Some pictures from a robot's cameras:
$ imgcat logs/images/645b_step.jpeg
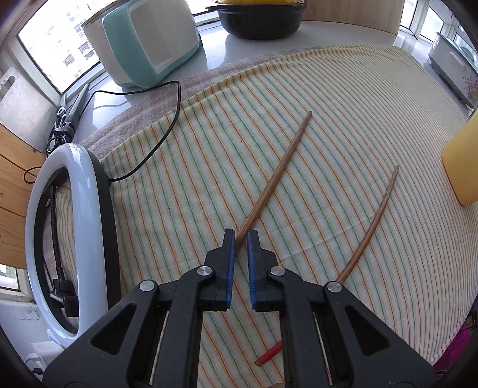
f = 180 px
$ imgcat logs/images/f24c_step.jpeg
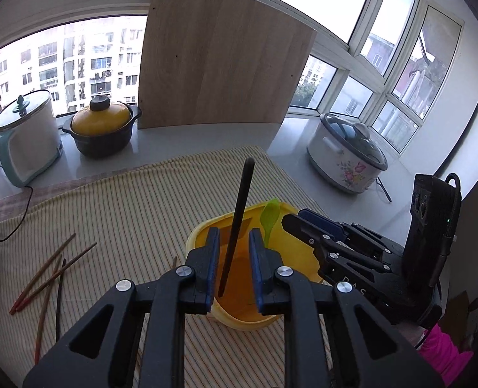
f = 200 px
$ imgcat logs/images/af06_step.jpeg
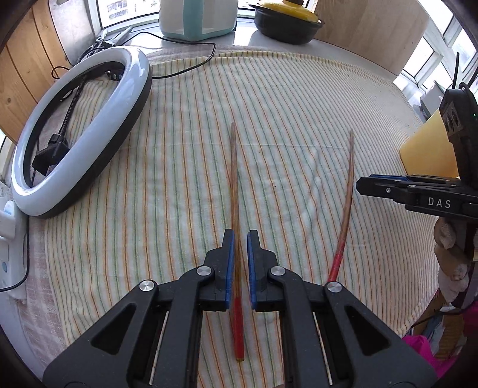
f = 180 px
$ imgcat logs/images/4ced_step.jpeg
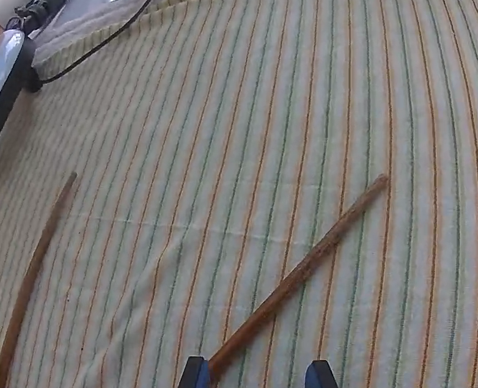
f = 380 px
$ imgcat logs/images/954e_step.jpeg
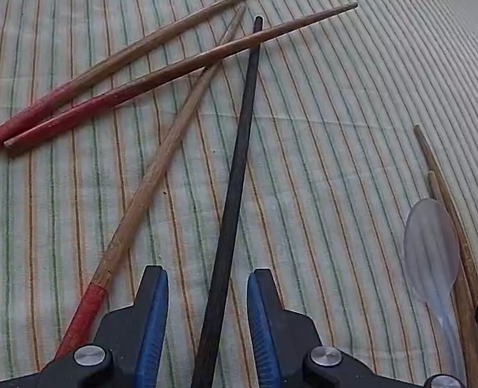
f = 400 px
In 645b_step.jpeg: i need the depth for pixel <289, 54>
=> 21.0 cm
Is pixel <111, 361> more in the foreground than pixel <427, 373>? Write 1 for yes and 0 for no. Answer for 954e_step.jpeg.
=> 1
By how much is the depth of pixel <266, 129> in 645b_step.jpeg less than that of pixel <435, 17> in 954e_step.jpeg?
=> 12.9 cm
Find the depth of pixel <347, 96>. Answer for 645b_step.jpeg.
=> 17.3 cm
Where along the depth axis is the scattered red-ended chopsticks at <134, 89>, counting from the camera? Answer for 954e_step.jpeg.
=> 16.8 cm
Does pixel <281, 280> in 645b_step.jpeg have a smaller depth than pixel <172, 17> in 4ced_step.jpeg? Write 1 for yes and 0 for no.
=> 1
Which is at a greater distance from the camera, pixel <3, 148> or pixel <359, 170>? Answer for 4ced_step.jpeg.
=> pixel <3, 148>
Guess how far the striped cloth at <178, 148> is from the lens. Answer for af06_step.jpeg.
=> 16.4 cm
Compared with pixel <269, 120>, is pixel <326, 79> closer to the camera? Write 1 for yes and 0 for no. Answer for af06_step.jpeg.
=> 0
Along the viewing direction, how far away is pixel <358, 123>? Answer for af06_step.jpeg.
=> 22.8 cm
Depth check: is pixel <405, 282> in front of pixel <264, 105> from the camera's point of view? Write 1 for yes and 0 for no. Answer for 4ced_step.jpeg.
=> 1
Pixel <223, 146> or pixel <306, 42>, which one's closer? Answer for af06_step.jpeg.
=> pixel <223, 146>
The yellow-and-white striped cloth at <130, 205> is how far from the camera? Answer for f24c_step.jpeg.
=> 32.0 cm
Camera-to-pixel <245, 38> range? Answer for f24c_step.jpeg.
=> 42.1 cm
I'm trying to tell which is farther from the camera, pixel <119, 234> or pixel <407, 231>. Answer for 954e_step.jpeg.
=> pixel <407, 231>
